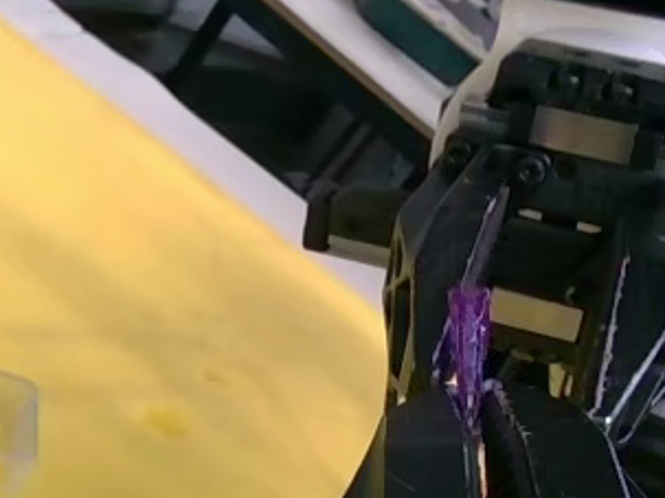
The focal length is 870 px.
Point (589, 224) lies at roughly 15.9 centimetres from the camera.
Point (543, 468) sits 7.1 centimetres from the camera.
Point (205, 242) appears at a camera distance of 49.2 centimetres.
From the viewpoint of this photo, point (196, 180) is 56.0 centimetres away.
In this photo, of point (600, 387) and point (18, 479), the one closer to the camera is point (600, 387).
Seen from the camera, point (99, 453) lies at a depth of 30.2 centimetres.
